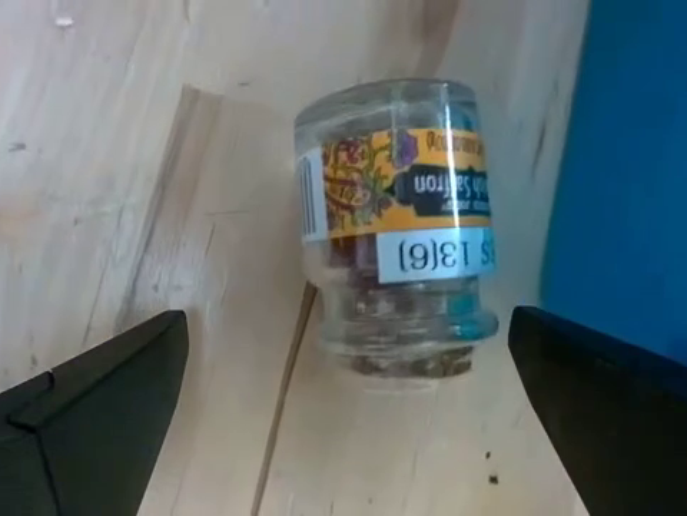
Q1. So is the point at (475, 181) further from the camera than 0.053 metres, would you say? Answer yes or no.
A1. yes

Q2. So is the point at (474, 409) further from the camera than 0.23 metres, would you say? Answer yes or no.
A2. no

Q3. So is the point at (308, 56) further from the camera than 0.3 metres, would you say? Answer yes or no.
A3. no

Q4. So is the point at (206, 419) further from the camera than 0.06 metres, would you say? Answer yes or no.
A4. yes

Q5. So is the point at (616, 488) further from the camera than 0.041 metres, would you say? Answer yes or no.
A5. yes

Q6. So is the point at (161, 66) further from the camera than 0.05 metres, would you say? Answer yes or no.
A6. yes

